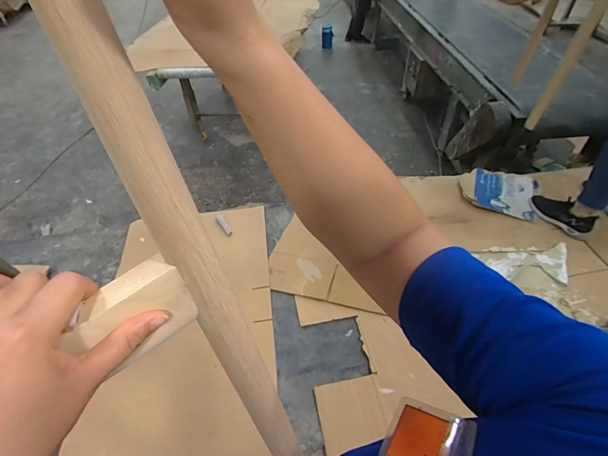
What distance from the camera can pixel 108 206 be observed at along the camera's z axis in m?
2.410

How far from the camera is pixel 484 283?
0.274m

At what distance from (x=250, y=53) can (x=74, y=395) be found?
233 millimetres

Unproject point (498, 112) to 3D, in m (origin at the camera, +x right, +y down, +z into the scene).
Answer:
(0.976, -0.583, 1.759)

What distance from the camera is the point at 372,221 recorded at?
29.7 centimetres

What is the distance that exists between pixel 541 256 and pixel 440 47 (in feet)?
6.398

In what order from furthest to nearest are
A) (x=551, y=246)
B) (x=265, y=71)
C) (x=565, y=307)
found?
1. (x=551, y=246)
2. (x=565, y=307)
3. (x=265, y=71)

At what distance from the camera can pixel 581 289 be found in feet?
3.449

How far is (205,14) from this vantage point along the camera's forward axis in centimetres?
18.0

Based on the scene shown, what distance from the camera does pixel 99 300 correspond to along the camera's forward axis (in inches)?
9.90

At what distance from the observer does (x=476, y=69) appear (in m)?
2.142

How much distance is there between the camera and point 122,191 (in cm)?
264.4

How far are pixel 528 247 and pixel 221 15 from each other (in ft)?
4.282

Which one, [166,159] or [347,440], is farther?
[347,440]

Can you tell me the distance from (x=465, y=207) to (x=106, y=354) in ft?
4.380

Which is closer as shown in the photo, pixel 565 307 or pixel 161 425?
pixel 161 425

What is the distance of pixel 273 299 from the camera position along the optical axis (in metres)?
1.125

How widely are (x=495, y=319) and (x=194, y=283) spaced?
223 millimetres

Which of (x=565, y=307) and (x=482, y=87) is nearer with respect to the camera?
(x=565, y=307)

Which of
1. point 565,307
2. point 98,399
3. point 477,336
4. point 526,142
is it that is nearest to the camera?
point 477,336

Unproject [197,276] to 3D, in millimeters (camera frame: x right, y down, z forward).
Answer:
(-81, 37, 266)

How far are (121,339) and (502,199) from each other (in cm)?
143.4

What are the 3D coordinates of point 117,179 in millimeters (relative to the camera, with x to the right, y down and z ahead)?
(-1364, -356, 2551)
